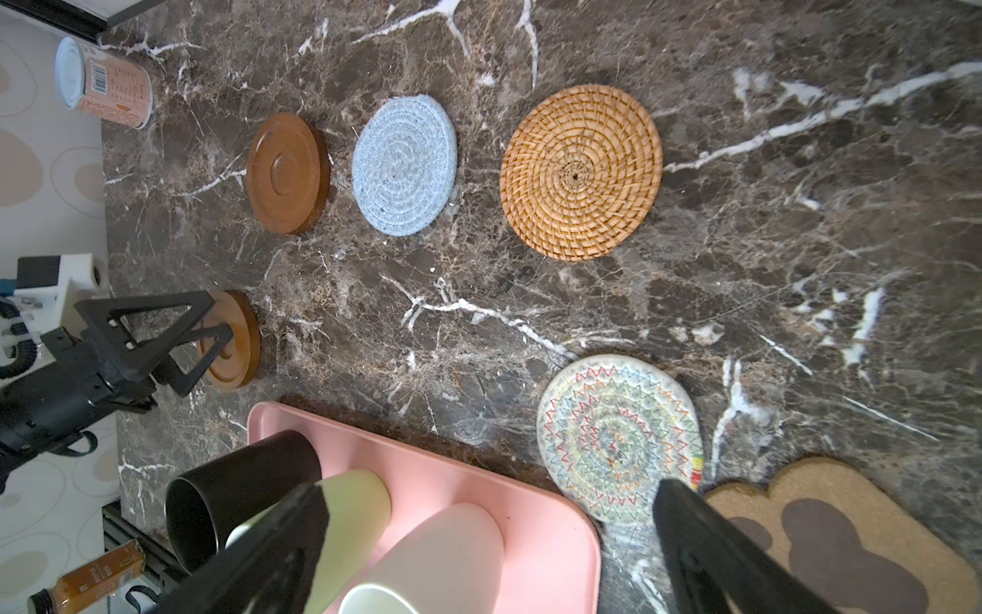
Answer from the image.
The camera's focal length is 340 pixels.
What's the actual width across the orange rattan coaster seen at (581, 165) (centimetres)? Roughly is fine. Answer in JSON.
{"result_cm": 10}

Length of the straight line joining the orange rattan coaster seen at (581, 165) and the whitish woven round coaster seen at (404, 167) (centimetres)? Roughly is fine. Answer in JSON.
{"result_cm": 14}

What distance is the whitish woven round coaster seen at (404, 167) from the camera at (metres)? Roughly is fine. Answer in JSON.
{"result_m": 0.29}

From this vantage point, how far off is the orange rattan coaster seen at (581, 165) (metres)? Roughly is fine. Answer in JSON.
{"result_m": 0.23}

